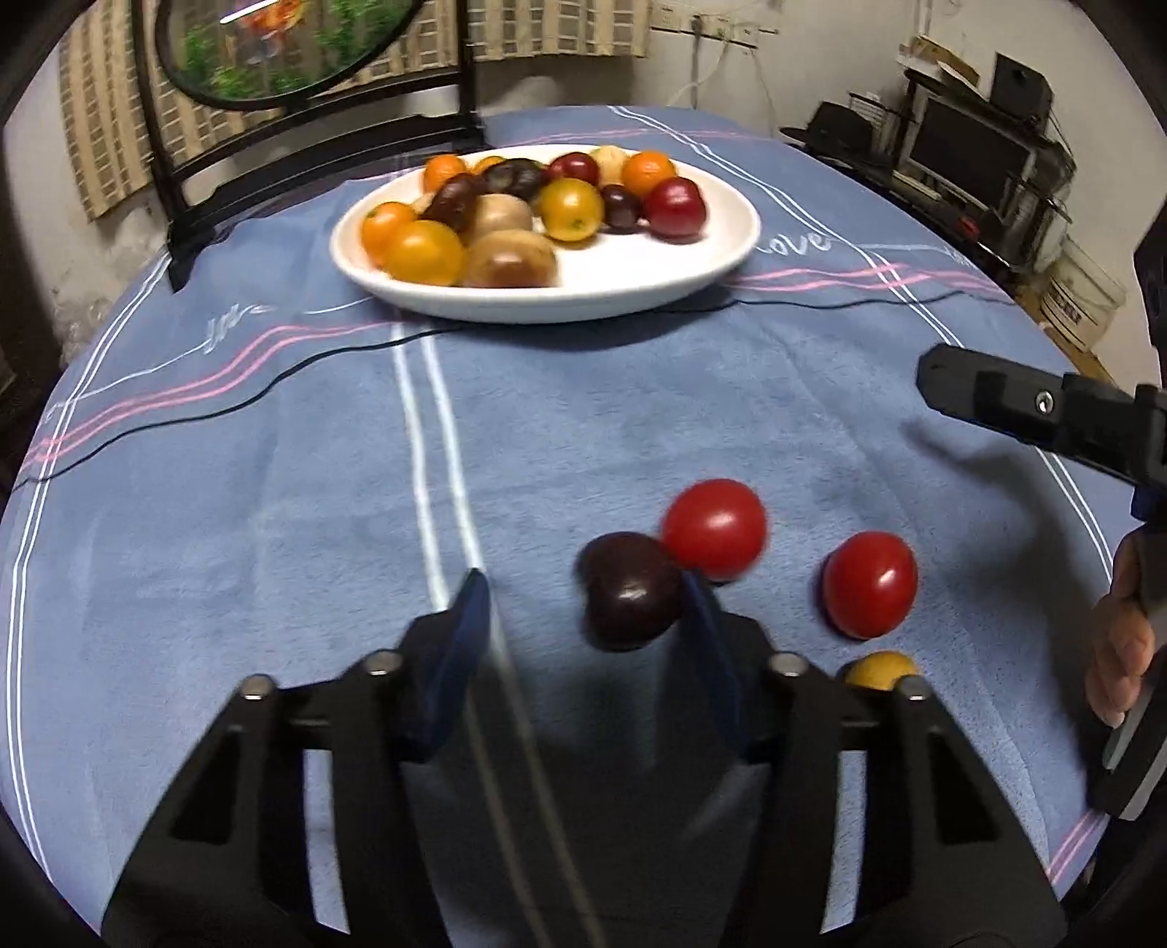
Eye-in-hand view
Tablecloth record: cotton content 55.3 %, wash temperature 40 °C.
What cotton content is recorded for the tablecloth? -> The tablecloth's recorded cotton content is 55.3 %.
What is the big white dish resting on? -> The white dish is resting on a table covered with a blue cloth.
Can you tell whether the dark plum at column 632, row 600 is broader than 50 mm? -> No
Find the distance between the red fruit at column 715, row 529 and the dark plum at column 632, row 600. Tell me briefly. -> roughly 30 mm
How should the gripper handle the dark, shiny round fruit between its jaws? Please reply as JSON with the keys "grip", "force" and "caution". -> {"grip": "close both jaws evenly around its sides", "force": "gentle", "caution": "avoid bruising it or knocking the red fruit beside it"}
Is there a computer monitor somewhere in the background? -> Yes, there is a monitor on a stand at the right of the background.
